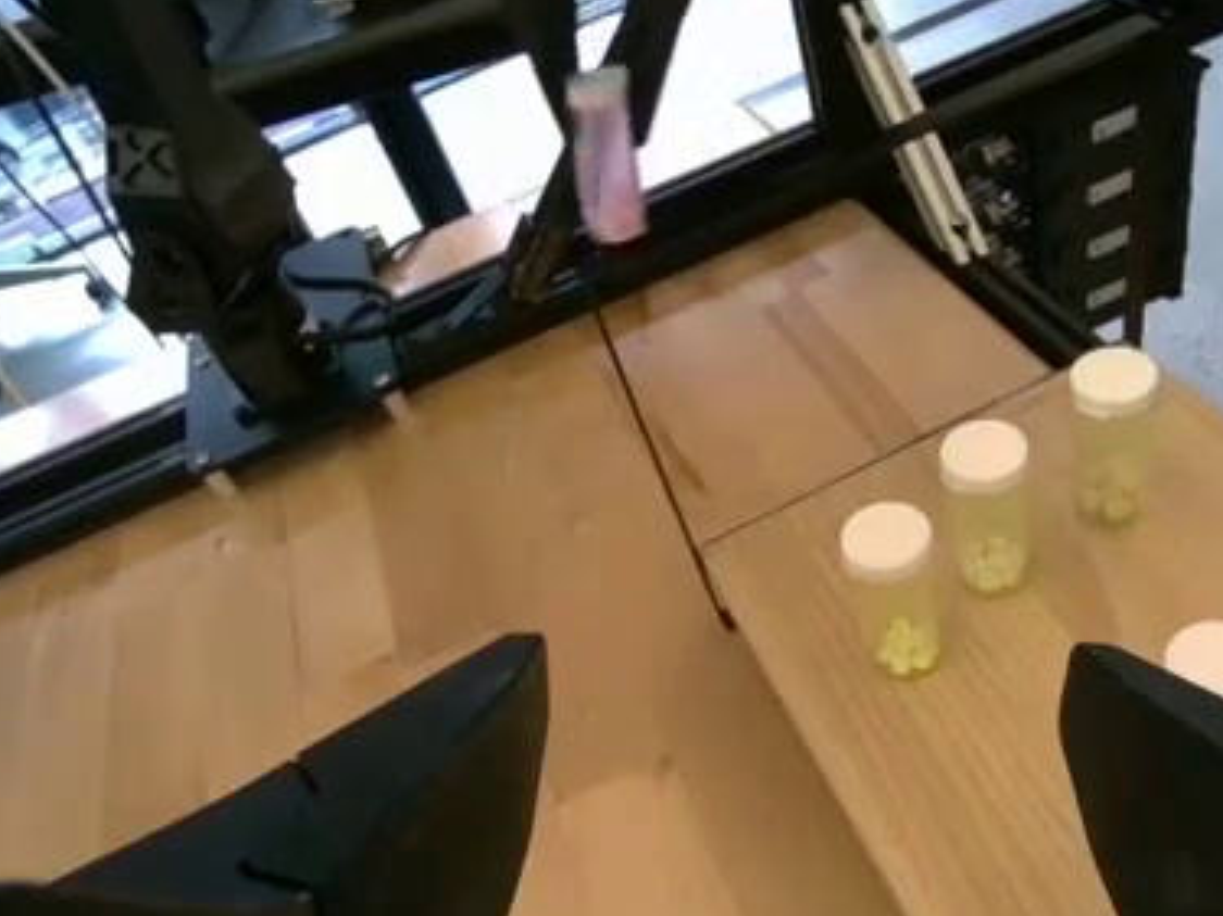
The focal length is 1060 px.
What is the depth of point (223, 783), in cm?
45.3
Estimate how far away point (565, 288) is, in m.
0.632
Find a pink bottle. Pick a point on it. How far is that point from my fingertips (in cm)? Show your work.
Where the fingertips would meet: at (811, 695), depth ≈ 11.0 cm
Pink bottle: at (608, 158), depth ≈ 40.9 cm
Forward = object depth - fingertip depth = 40.9 - 11.0 = 29.9 cm
Right of the fingertips ≈ -5.1 cm
Down from the fingertips ≈ -15.6 cm
Straight-line distance = sqrt(forward^2 + right^2 + down^2) = sqrt(29.9^2 + (-5.1)^2 + (-15.6)^2) = 34.1 cm
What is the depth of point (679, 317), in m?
0.611
